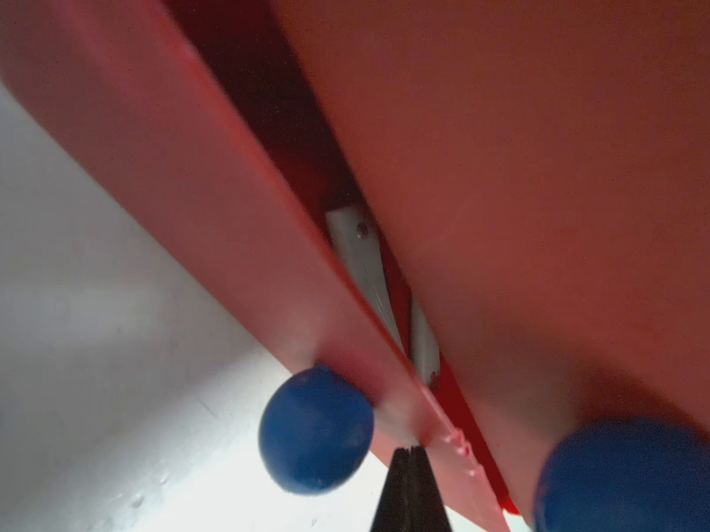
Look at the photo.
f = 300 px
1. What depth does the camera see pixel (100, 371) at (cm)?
8.4
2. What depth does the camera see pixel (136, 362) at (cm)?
8.9
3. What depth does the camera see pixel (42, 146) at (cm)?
7.6
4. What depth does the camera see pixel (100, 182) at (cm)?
8.0
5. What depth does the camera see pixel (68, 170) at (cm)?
7.9
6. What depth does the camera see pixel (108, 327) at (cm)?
8.5
